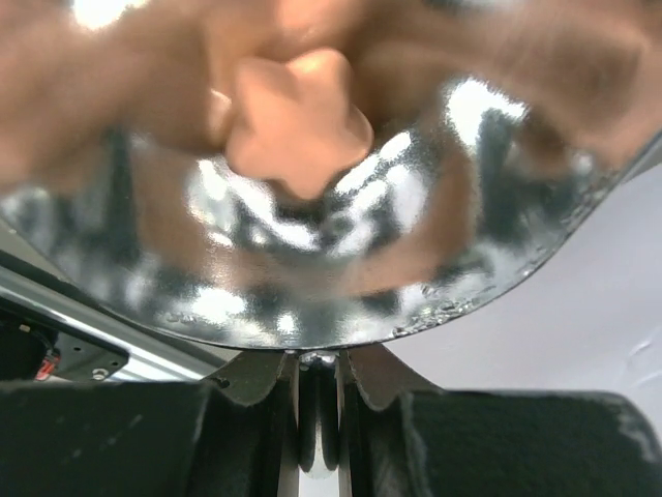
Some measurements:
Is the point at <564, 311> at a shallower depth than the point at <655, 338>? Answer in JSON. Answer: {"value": false}
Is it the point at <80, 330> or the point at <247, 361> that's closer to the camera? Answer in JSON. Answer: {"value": "point at <247, 361>"}
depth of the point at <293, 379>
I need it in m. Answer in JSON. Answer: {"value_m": 0.086}
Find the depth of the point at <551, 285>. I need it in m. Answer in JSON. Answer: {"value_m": 0.404}
